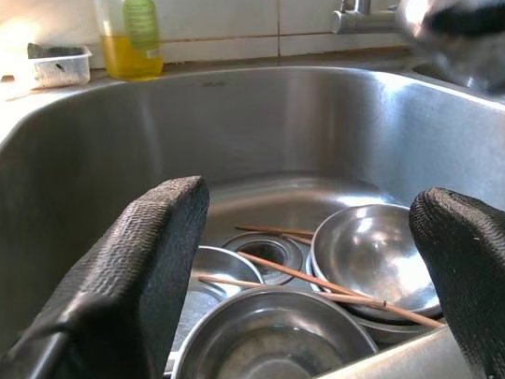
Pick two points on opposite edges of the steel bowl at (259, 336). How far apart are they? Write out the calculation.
Actual size ~ 14.3 cm
Edges: (189, 336), (368, 336)
Size in pixels = 368 - 189 = 179 px
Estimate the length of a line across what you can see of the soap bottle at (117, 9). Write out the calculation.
Actual size ~ 6.6 cm
Edges: (96, 13), (154, 3)
Size in pixels = sqrt((154 - 96)**2 + (13 - 3)**2) = 59 px
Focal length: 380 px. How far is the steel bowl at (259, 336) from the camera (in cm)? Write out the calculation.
Distance = focal length * actual size / size in pixels = 380 * 14.3 / 179 = 30.4 cm
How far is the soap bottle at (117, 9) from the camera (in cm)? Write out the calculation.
Distance = focal length * actual size / size in pixels = 380 * 6.6 / 59 = 42.5 cm
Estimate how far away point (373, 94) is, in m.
0.512
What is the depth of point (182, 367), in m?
0.270
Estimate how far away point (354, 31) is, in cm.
50.9
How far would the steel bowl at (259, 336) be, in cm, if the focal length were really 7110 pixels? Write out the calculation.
Distance = focal length * actual size / size in pixels = 7110 * 14.3 / 179 = 568.0 cm
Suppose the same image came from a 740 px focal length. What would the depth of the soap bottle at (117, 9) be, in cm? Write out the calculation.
Distance = focal length * actual size / size in pixels = 740 * 6.6 / 59 = 82.8 cm
